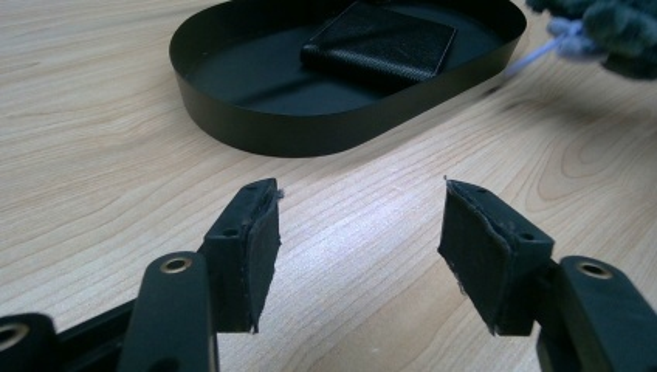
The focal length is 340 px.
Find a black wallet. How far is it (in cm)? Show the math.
Pixel: (380, 47)
Opposite edges: (319, 30), (442, 64)
Apparent size = sqrt((442 - 319)^2 + (64 - 30)^2) = 128 px
Real size ≈ 9.4 cm
Depth = focal length * real size / apparent size = 340 * 9.4 / 128 = 25.0 cm
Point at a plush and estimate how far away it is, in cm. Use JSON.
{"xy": [619, 20], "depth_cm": 16.9}
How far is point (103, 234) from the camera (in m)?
0.154
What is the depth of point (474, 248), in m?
0.082
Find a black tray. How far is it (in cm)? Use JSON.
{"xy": [332, 115], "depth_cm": 17.7}
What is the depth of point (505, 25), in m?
0.303
